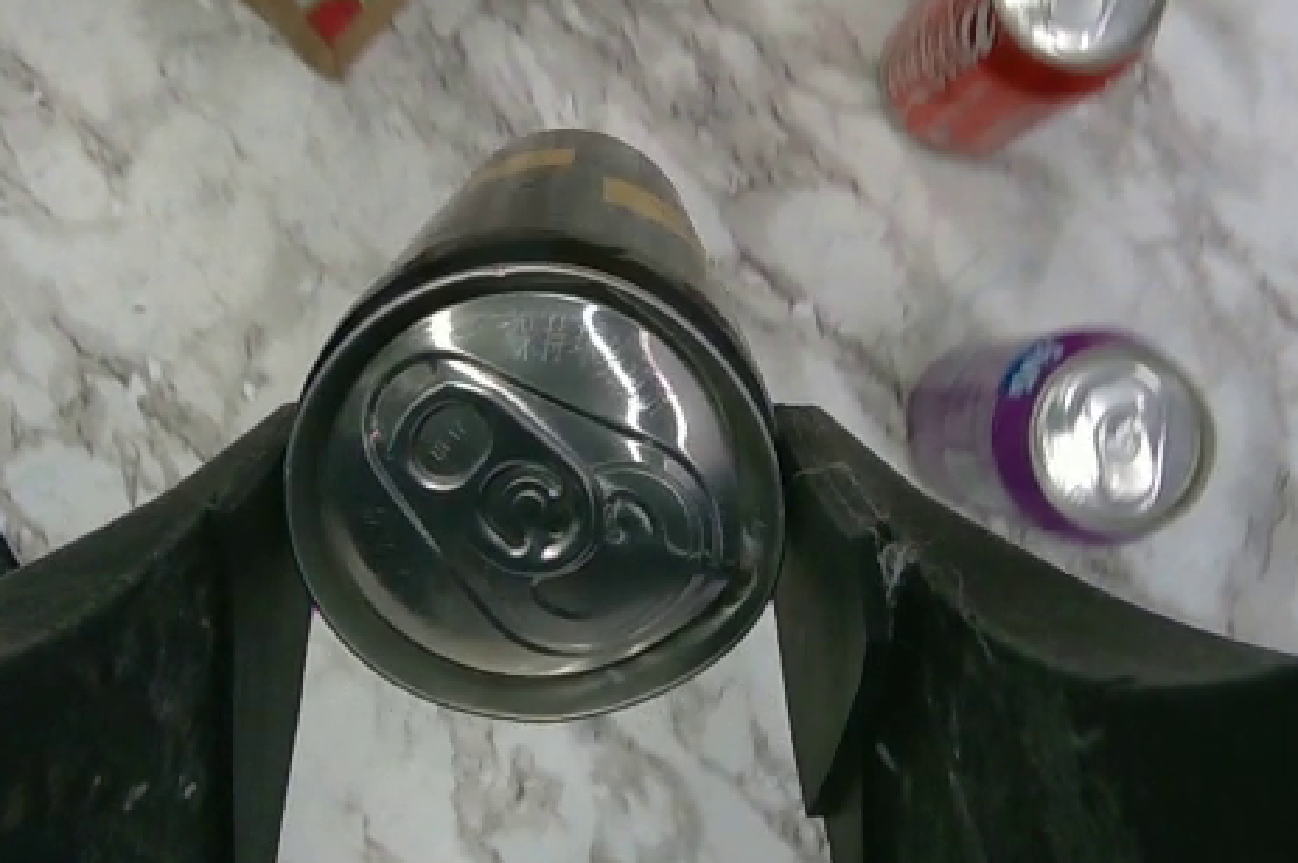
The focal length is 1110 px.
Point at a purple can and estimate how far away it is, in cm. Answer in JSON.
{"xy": [1077, 430], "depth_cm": 31.5}
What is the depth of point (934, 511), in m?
0.103
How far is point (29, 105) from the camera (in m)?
0.438
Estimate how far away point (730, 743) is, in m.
0.420
